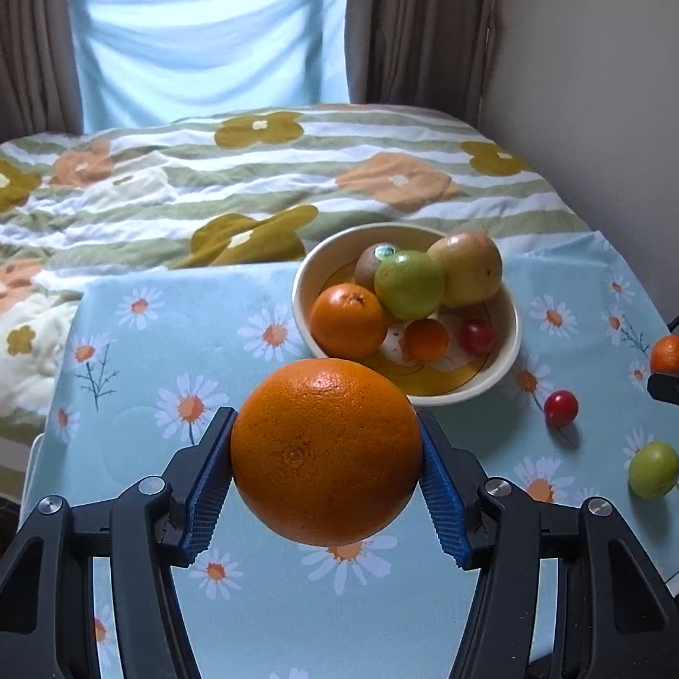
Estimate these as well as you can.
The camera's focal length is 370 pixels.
Question: A robot reported the orange at (327,437) as the more distant object compared with the green apple at (409,279). Was that report accurate?
Answer: No

Question: If a photographer sorted just the green apple at (409,279) and the orange at (327,437) into near and far layers, would the green apple at (409,279) go in the background or the foreground?
Answer: The background

